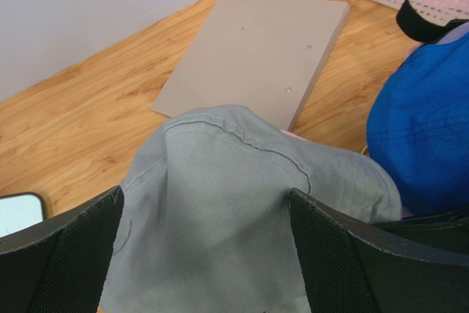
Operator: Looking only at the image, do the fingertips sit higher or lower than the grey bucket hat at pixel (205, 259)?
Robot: The fingertips are higher in the image.
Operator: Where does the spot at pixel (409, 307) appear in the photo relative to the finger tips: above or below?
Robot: The spot at pixel (409, 307) appears below the finger tips in the photo.
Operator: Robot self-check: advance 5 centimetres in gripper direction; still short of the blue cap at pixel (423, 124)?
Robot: Yes.
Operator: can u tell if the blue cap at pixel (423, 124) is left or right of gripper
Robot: Hmm, right.
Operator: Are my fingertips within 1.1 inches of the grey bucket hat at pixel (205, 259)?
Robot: No.
